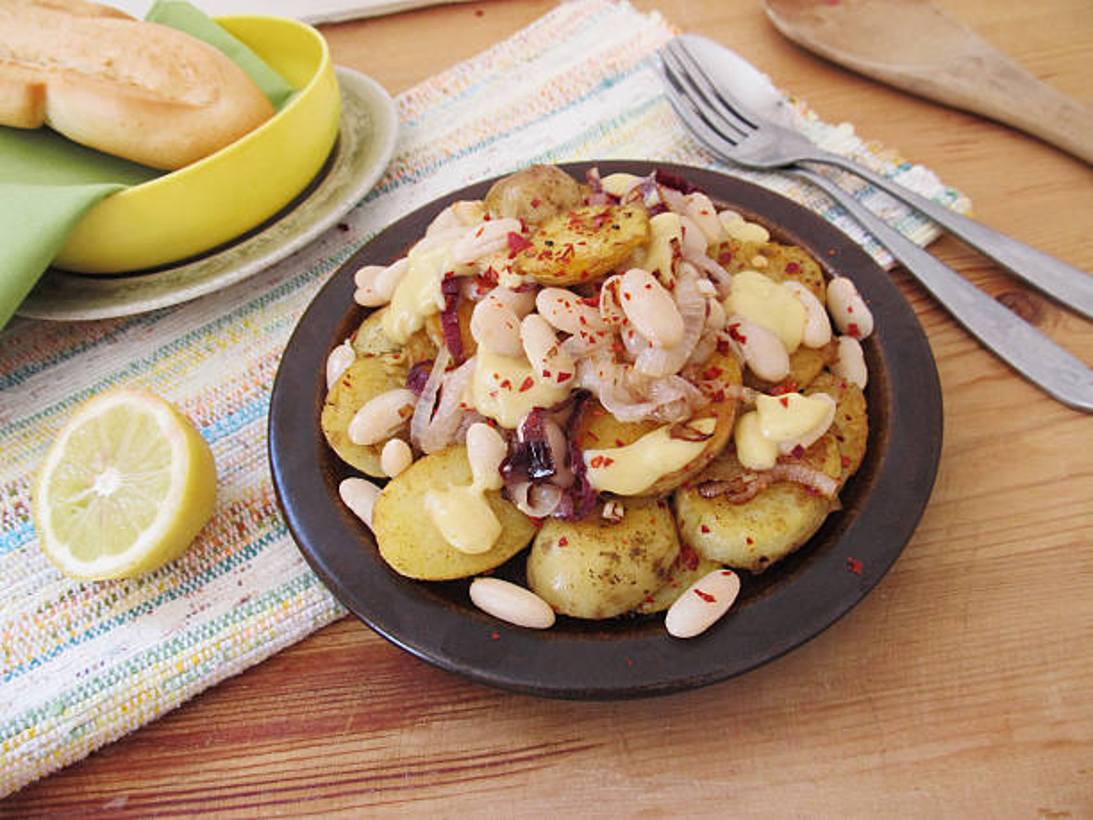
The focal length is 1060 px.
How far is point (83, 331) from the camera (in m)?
0.409
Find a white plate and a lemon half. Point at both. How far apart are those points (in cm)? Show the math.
White plate: at (256, 245), depth ≈ 41.4 cm
Lemon half: at (124, 488), depth ≈ 31.6 cm
Offset in the image plane ≈ 8.9 cm
Depth offset = 41.4 − 31.6 = 9.8 cm
Distance = √(offset in the image plane² + depth offset²) = √(8.9² + 9.8²) = 13.2 cm
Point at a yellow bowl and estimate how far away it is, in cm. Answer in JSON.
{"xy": [222, 174], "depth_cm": 38.9}
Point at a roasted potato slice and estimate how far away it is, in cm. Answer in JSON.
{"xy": [631, 431], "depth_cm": 29.4}
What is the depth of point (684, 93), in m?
0.461
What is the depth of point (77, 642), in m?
0.314
